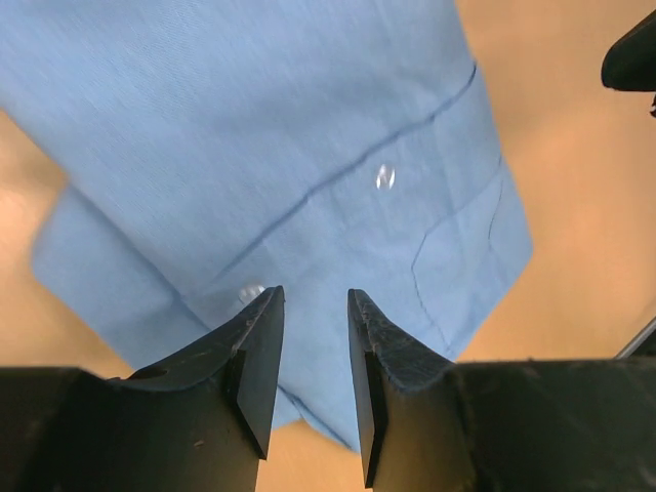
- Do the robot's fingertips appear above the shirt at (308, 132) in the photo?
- No.
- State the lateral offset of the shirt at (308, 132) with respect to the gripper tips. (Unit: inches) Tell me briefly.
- Roughly 0.2 inches to the left for the shirt.
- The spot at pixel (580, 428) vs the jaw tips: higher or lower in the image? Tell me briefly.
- In the image, the spot at pixel (580, 428) appears lower than the jaw tips.
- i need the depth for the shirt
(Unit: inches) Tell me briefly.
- I'd estimate 7.8 inches.
